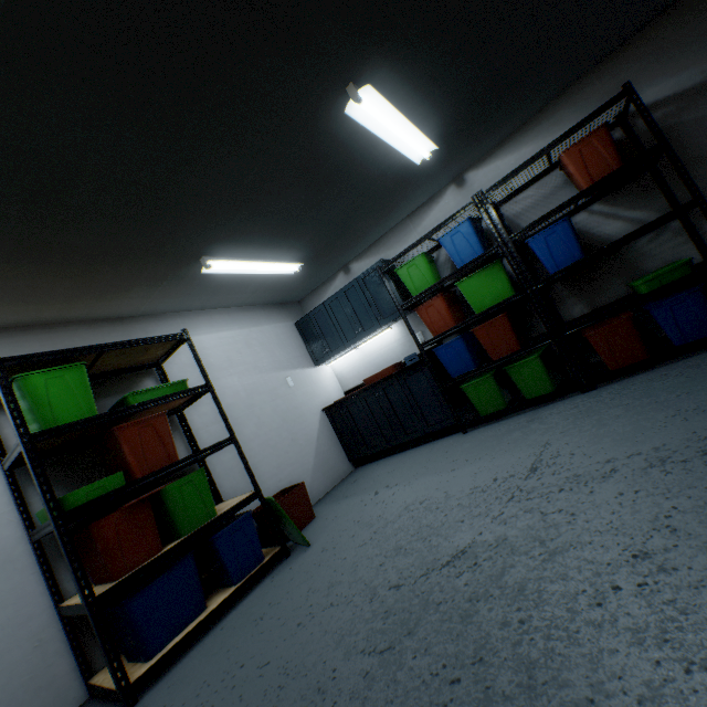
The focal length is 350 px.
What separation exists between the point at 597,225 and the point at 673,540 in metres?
3.02

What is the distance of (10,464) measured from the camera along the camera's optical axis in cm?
211

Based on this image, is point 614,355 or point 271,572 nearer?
point 271,572

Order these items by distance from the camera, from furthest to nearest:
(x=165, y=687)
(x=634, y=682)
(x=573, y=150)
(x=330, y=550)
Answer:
(x=573, y=150), (x=330, y=550), (x=165, y=687), (x=634, y=682)

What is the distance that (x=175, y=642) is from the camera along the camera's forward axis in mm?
2025

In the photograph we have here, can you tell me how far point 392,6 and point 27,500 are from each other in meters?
3.53

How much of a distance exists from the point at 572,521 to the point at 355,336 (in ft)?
10.8

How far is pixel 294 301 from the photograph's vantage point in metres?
5.17

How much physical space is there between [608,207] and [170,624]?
4615 millimetres

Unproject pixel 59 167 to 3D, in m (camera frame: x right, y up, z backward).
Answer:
(-1.38, 0.88, -1.66)

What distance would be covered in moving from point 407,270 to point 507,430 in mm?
1860

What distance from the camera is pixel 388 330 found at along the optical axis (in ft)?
14.8

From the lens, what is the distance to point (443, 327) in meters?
3.67

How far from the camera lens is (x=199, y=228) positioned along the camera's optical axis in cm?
257

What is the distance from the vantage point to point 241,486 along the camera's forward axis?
133 inches

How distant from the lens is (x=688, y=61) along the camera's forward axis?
2785mm

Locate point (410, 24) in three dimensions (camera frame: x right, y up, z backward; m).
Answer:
(0.30, 1.71, -1.84)

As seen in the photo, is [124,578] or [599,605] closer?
[599,605]

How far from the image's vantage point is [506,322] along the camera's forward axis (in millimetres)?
3281

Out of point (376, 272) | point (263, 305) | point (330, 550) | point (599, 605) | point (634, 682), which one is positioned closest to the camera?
point (634, 682)

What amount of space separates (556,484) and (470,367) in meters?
1.81

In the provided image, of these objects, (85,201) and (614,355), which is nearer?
(85,201)

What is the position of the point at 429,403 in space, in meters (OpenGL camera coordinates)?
(0.83, -0.55, -3.88)
